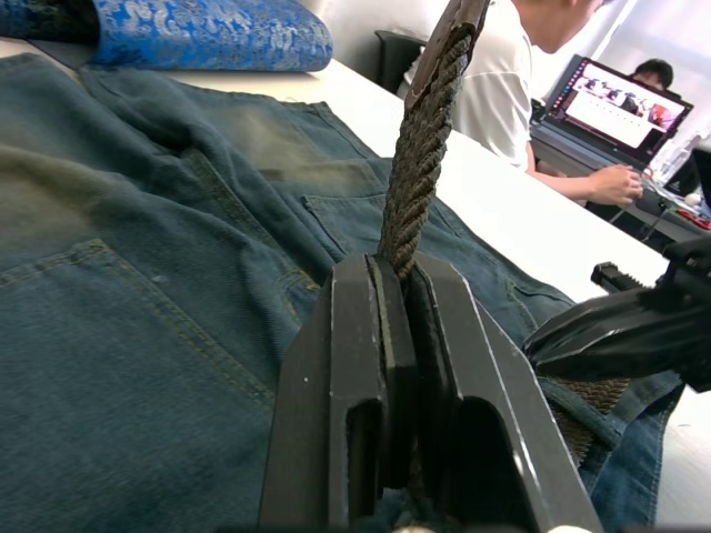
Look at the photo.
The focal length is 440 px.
Which is at a greater distance from the camera, the braided belt seen at x=420, y=166 or the surface at x=334, y=325? The braided belt seen at x=420, y=166.
Please tell me the depth of the surface at x=489, y=344 as seen from the camera. (in metres) A rough figure will do. 0.06 m.
The surface at x=110, y=174 is how far from the camera (metres)? A rough figure will do. 0.25 m.
Give me the range from the camera to the surface at x=430, y=182. (in metres) A rough figure will do. 0.09 m.
What's the camera's distance to the surface at x=46, y=184 (metres)? A rough figure will do. 0.23 m.
Say the depth of the surface at x=546, y=274. (in metres) A rough figure will do. 0.43 m.
What's the range from the camera to the surface at x=88, y=223 (metres)? A rough figure will do. 0.22 m.
